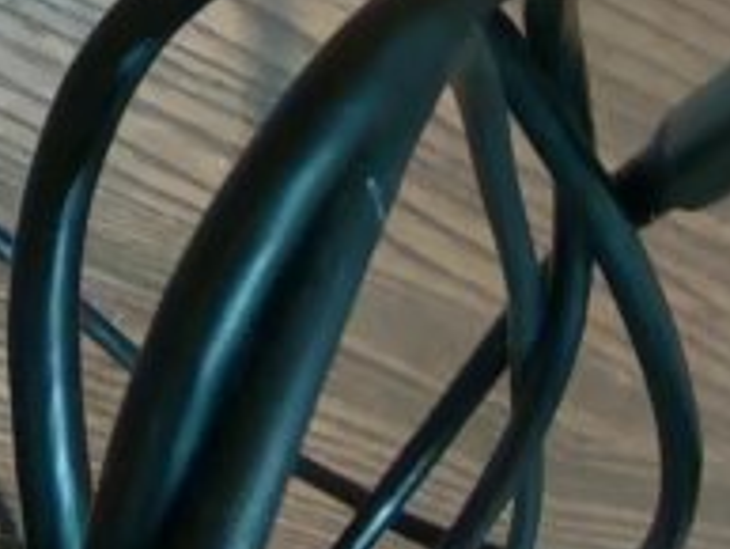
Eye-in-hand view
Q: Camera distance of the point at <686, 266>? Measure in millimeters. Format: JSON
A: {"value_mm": 383}
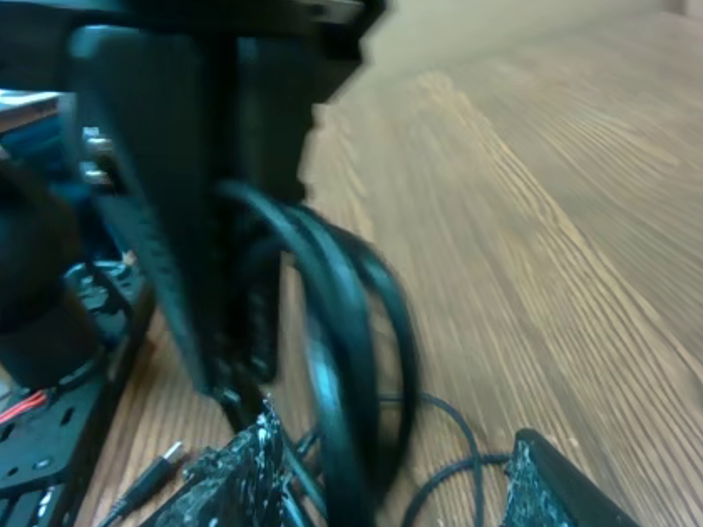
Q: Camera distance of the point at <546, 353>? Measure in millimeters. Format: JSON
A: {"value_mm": 328}
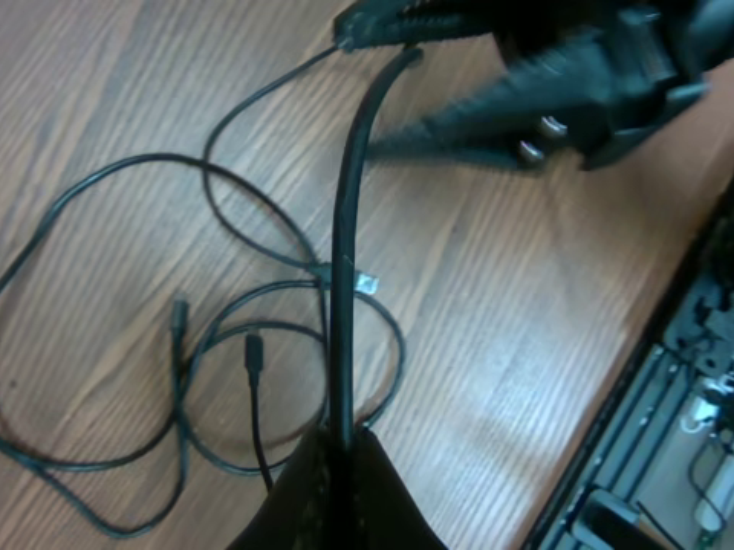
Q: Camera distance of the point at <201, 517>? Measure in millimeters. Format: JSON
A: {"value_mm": 364}
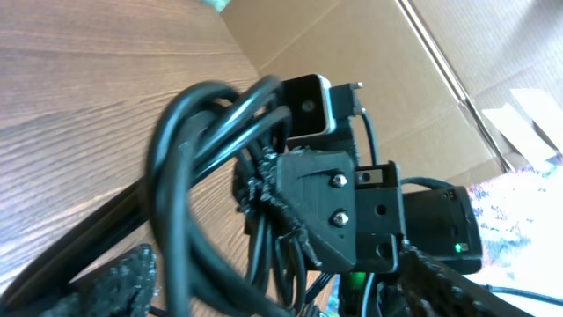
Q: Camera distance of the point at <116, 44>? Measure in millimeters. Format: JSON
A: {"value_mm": 496}
